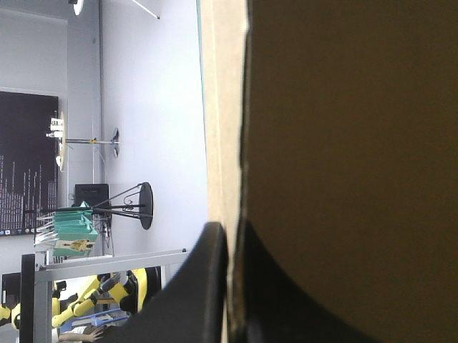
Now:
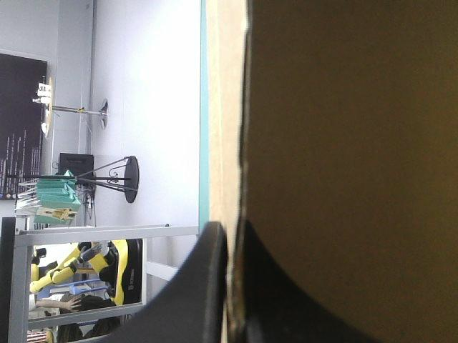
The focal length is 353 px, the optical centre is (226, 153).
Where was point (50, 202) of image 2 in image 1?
[68, 234]
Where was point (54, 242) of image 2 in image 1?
[74, 276]
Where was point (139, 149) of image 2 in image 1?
[152, 175]
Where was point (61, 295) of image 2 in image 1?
[84, 327]
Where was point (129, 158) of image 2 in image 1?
[142, 185]
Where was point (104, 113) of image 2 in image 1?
[116, 142]
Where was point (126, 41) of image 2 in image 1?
[132, 71]
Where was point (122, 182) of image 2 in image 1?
[137, 209]
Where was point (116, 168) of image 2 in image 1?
[130, 196]
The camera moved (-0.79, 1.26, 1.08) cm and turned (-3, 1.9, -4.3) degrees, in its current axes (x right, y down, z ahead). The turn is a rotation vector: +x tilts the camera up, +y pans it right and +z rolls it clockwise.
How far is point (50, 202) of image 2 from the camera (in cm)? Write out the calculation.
Match in image 1: (68, 234)
Lens distortion: small
Corrected for the turn = (68, 234) rotated by (3, -1.9, 4.3) degrees = (50, 203)
Disparity in y = 203 − 202 = 1 px, too small to triangulate
Estimated depth ≈ 215.0 cm
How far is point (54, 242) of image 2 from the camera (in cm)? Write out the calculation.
Match in image 1: (74, 276)
Lens distortion: small
Corrected for the turn = (74, 276) rotated by (3, -1.9, 4.3) degrees = (54, 245)
Disparity in y = 245 − 242 = 3 px, too small to triangulate
Estimated depth ≈ 133.7 cm
